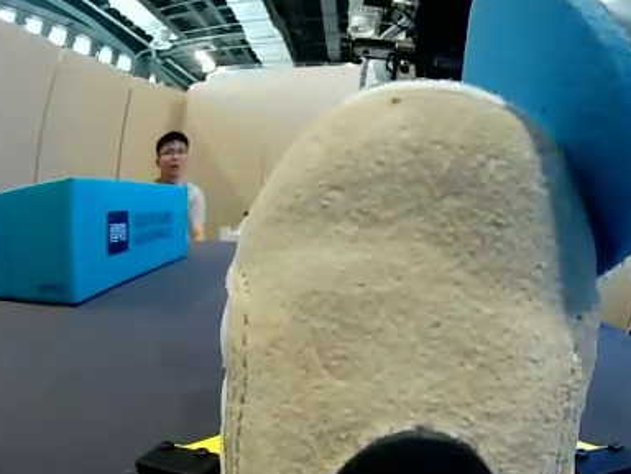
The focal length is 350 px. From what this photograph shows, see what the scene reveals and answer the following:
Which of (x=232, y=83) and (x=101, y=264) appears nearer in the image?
(x=101, y=264)

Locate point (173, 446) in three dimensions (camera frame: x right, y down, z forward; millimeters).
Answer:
(-41, 51, 74)

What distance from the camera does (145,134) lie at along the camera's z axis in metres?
2.461

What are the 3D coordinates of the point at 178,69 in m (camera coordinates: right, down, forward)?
(-2.577, -3.018, 5.401)

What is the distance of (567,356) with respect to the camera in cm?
4.2

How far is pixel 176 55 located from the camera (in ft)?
17.206

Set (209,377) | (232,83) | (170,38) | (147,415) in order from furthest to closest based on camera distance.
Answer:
(170,38) → (232,83) → (209,377) → (147,415)

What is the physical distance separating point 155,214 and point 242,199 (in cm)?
196.0

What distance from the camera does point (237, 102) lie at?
8.212 ft

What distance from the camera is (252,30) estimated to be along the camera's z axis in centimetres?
428.1

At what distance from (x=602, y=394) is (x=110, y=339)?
0.379m

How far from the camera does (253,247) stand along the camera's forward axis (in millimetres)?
59

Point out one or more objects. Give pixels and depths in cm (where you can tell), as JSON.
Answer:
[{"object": "insole", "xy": [587, 91]}, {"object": "shoe", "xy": [398, 321], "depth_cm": 4.6}]

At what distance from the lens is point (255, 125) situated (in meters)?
2.448

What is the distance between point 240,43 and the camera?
16.673 feet

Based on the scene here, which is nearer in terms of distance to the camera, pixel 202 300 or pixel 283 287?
pixel 283 287

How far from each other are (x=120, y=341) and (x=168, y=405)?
115 mm

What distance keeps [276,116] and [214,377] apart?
2.406 meters
